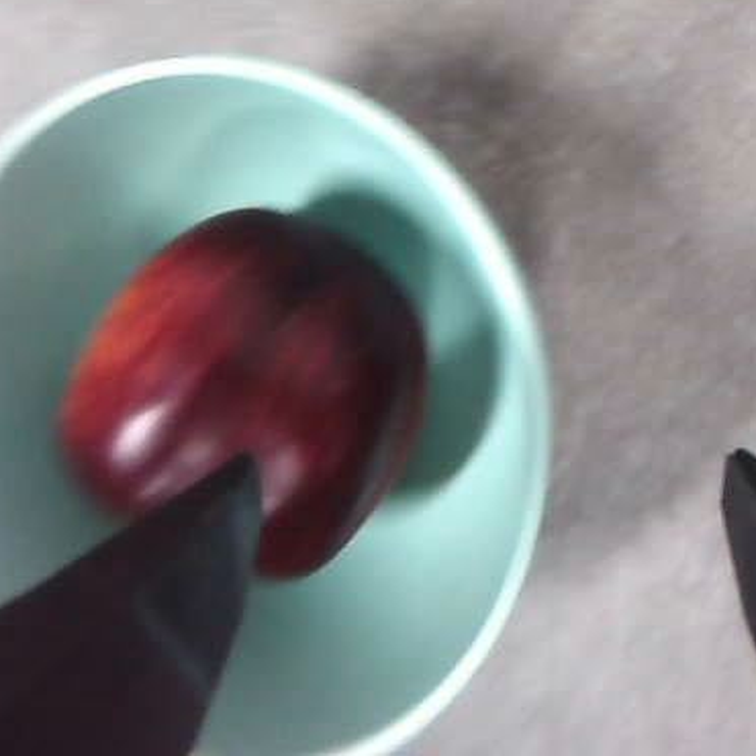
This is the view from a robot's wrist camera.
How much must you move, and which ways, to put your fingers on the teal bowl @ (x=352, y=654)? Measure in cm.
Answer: left: 3 / down: 6 / forward: 3
